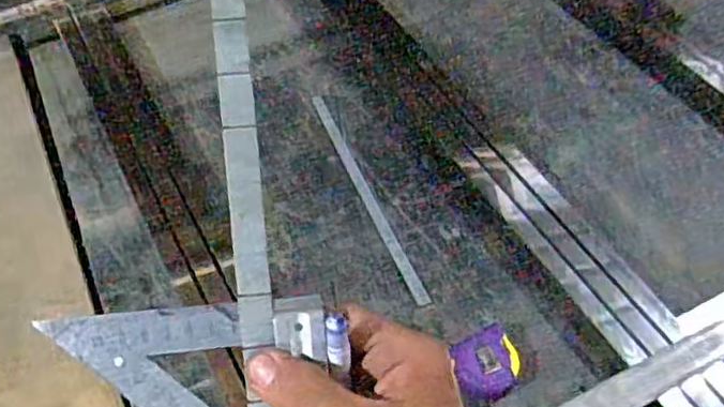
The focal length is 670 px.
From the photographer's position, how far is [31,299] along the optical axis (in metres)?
0.808

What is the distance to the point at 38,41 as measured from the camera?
1.088m

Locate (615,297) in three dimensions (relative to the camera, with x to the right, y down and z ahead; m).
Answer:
(0.283, 0.105, 0.745)

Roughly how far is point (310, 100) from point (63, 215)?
0.377 metres

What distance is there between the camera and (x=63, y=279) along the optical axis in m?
0.825

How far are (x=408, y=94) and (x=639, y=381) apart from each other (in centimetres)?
50.7

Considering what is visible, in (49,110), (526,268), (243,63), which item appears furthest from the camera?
(49,110)

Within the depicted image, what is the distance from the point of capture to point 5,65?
1061 mm

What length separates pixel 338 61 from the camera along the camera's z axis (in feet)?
3.424

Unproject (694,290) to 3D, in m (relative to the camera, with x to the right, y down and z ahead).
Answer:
(0.391, 0.103, 0.784)

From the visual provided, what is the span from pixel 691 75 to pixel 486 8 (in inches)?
13.98

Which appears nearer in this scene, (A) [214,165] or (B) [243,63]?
(B) [243,63]

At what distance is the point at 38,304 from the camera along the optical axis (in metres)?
0.804

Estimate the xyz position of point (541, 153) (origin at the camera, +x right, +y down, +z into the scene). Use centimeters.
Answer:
(24.6, -6.7, 92.6)

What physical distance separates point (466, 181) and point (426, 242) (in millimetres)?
99

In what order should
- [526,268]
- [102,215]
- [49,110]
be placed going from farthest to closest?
[49,110], [102,215], [526,268]

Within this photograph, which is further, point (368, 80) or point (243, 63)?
point (368, 80)

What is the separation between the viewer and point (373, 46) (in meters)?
1.051

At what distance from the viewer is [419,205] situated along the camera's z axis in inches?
34.53

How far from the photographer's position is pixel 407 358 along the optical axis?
0.302m

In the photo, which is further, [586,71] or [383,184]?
[586,71]

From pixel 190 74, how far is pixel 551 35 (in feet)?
1.859

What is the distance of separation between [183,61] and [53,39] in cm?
21.2
